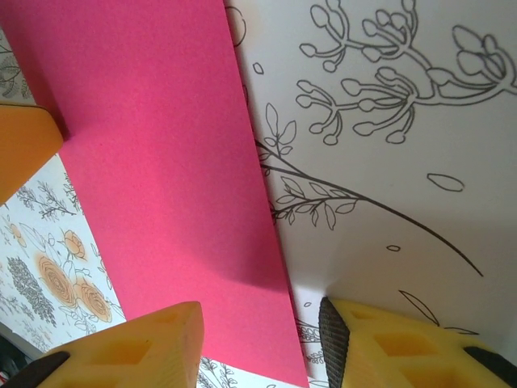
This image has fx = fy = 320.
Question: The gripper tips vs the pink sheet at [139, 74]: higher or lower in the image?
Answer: lower

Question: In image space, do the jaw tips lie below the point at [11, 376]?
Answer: no

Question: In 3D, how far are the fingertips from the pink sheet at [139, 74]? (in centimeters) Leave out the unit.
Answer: 8.1

